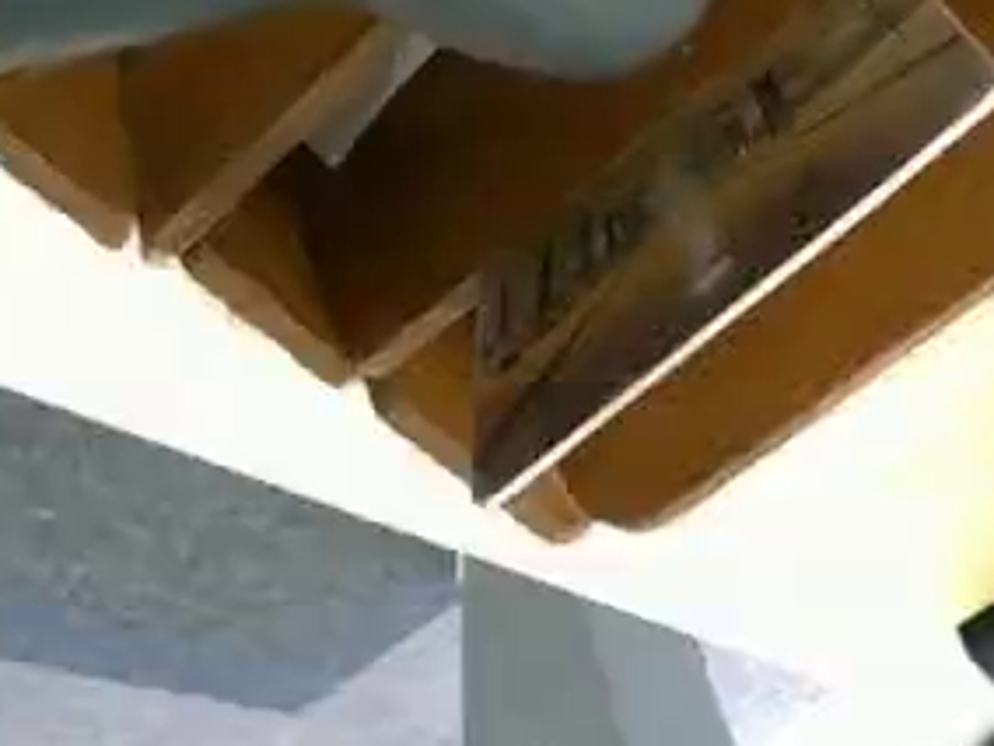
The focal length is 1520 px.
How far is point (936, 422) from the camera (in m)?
0.480
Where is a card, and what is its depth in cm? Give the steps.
Location: (733, 201)
Opposite edges: (476, 415), (949, 10)
Apparent span = √((949 − 476)² + (415 − 10)²) = 623 px
Actual span ≈ 5.4 cm
Depth = focal length × actual span ÷ apparent span = 1520 × 5.4 ÷ 623 = 13.2 cm
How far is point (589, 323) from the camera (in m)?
0.134
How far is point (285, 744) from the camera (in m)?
2.307
